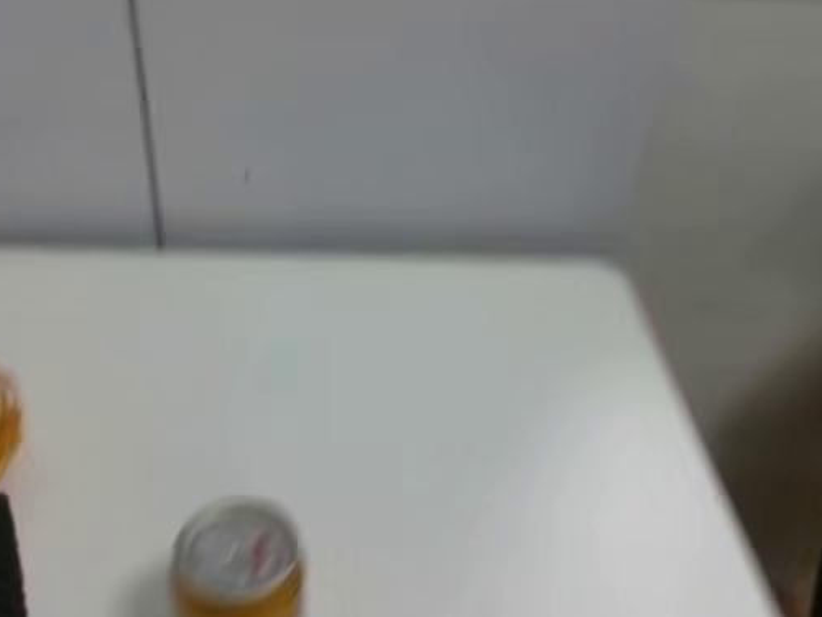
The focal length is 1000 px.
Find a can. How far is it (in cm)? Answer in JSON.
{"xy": [235, 553], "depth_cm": 47.5}
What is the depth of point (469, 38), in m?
0.763
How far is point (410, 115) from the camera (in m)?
0.801
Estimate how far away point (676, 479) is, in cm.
66.1
